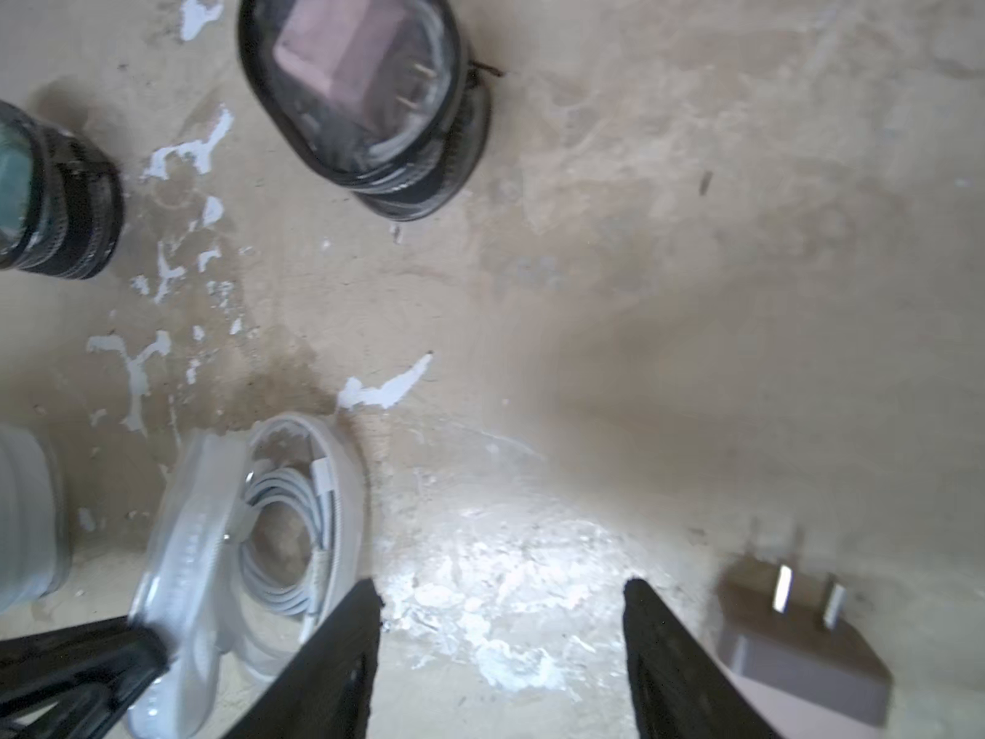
Q1. pointing at the loose pink plug at x=806, y=653: required horizontal and vertical move
Use inches. A rough figure will do. Use signs: + is right and down.
A1. [+3, +1]

Q2. Report the depth value at the loose pink plug at x=806, y=653. Use inches. A rough figure will do.
A2. 4

